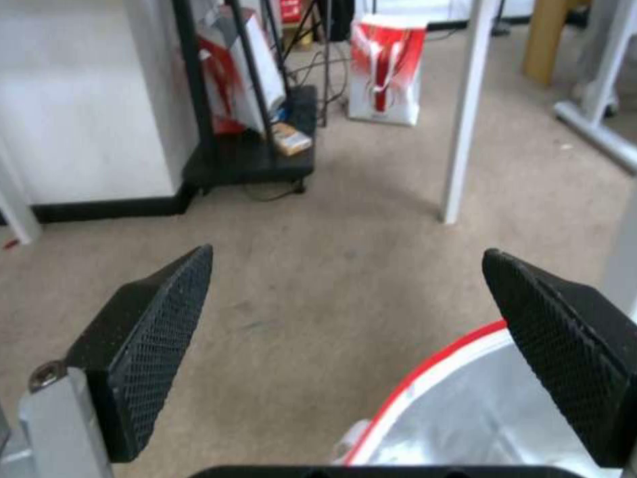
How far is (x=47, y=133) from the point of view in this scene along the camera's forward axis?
0.871m

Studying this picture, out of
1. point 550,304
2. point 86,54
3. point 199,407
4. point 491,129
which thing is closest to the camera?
point 550,304

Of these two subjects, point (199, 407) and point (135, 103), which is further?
point (135, 103)

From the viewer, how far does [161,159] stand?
911mm

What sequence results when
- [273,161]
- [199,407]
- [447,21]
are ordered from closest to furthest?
[199,407] < [273,161] < [447,21]

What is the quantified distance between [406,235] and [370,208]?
5.38 inches

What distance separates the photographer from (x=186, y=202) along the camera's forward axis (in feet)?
3.303

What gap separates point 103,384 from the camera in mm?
66

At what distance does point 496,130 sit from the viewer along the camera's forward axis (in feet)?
4.200

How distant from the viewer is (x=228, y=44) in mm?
921

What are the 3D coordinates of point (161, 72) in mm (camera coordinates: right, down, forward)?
(-432, -345, 901)

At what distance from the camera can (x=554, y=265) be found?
0.751 metres

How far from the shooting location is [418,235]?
2.835ft

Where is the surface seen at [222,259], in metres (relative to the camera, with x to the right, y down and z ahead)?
(-0.243, 0.041, 0.834)

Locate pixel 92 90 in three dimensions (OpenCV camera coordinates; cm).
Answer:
(-57.1, -28.3, 82.3)

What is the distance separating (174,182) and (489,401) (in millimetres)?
916

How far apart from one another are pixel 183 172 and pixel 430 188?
764 mm

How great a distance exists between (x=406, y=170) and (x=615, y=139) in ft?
2.304

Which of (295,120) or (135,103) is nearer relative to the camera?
(135,103)

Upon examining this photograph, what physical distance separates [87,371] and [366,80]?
4.470 feet

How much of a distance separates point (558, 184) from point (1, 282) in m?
1.570

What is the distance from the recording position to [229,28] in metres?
0.933

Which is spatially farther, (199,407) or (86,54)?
(86,54)
